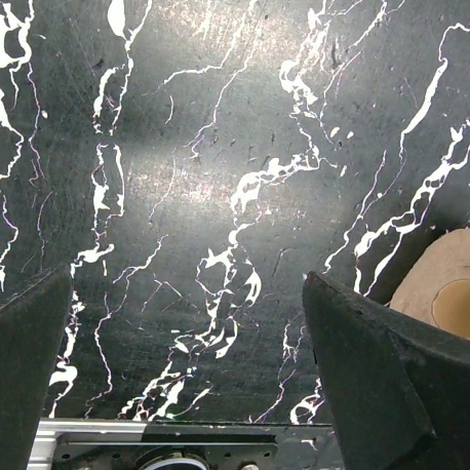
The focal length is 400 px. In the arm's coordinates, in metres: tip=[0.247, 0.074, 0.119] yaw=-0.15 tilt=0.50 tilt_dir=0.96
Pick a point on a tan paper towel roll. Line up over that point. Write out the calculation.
Tan paper towel roll: pixel (465, 287)
Spot straight below the gripper: (146, 187)
Error right in the image ≈ 0.219 m
Error up in the image ≈ -0.077 m
Image right, in the arm's axes = (cos(yaw), sin(yaw)) = (cos(-0.15), sin(-0.15)) = (0.989, -0.149)
Image up, in the arm's axes = (-sin(yaw), cos(yaw)) = (0.149, 0.989)
Move = error right × image right + error up × image up = 0.219 × (0.989, -0.149) + (-0.077) × (0.149, 0.989) = (0.205, -0.109) m
Target = tip + move = (0.247, 0.074) + (0.205, -0.109) = (0.452, -0.035) m
Length of the move = √(0.205² + (-0.109)²) = 0.232 m
Lined up before the move (within 0.02 m)? 0.232 ≥ 0.02, so no
